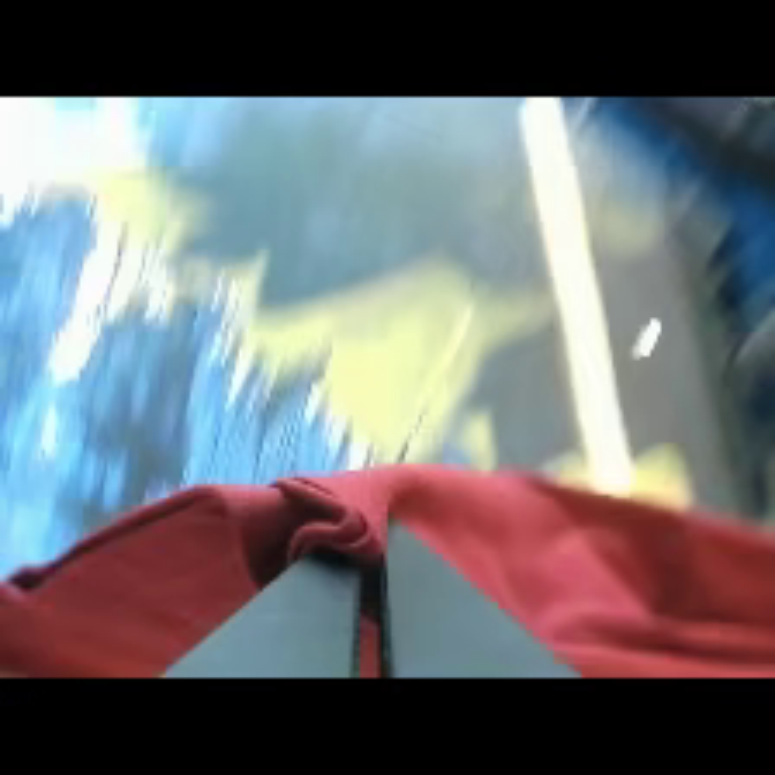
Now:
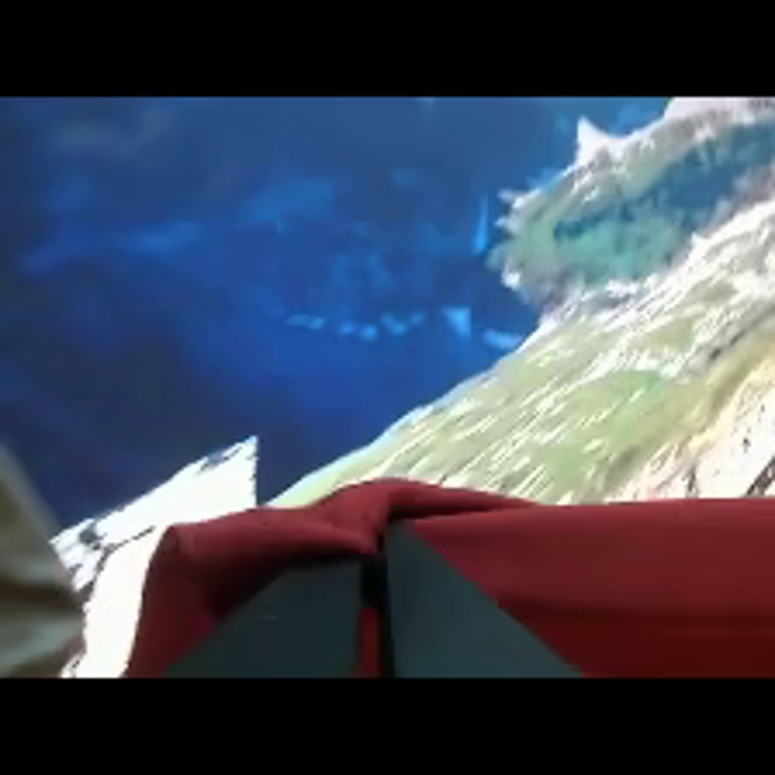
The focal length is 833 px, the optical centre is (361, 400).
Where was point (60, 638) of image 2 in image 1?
out of view
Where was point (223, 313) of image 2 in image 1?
out of view
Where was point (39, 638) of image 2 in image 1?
out of view
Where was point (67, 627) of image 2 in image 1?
out of view
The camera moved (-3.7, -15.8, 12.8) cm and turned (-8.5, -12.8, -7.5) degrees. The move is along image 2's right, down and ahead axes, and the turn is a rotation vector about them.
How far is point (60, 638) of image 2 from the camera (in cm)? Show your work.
Same point in image 1: out of view, so can't triangulate
Depth by eye ≈ 34.8 cm
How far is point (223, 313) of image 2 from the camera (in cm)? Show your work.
Same point in image 1: out of view, so can't triangulate
Depth by eye ≈ 41.5 cm
